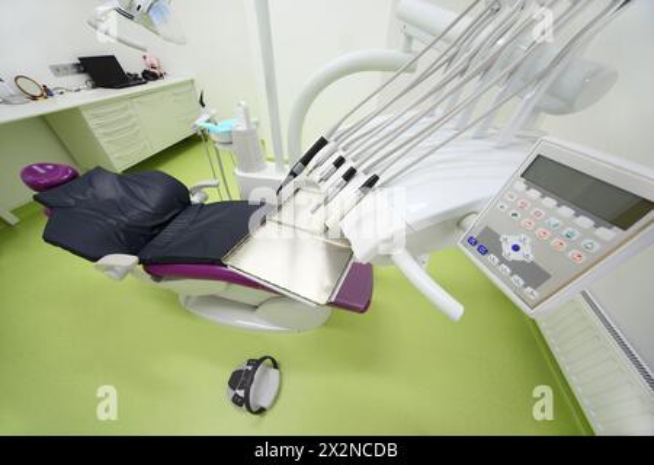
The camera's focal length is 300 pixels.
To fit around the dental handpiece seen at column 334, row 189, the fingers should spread 0.02 m.
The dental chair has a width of 0.51 m.
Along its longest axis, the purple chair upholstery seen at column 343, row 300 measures 1.64 m.
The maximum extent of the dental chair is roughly 1.67 m.
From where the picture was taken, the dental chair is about 1.31 m away.
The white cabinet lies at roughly 2.66 m from the camera.
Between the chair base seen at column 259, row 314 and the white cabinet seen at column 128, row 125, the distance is 2.33 m.
